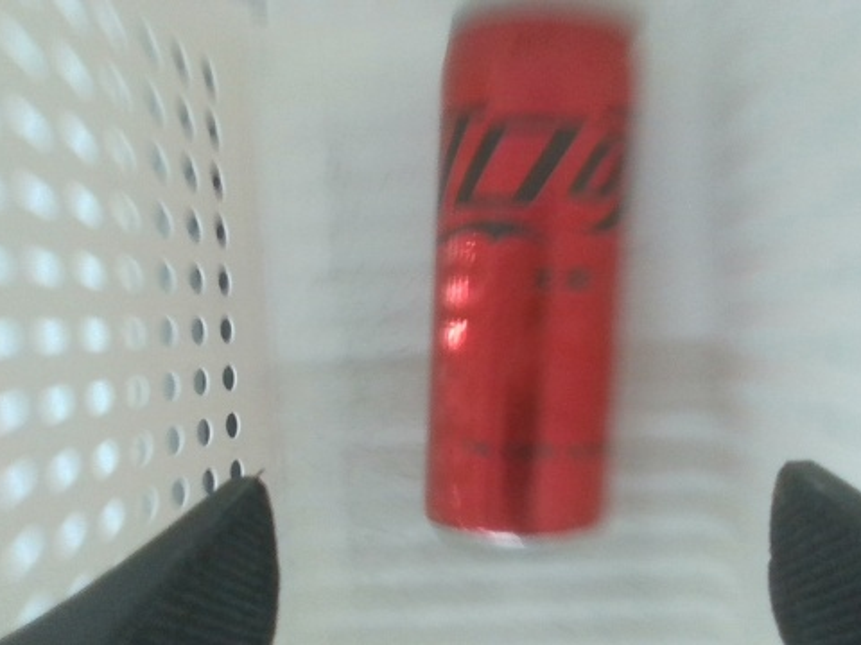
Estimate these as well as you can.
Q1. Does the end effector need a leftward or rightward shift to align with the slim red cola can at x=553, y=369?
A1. right

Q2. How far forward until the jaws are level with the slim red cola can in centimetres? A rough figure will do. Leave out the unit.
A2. 9

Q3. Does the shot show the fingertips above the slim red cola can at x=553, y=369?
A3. no

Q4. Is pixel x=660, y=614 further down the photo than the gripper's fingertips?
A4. yes

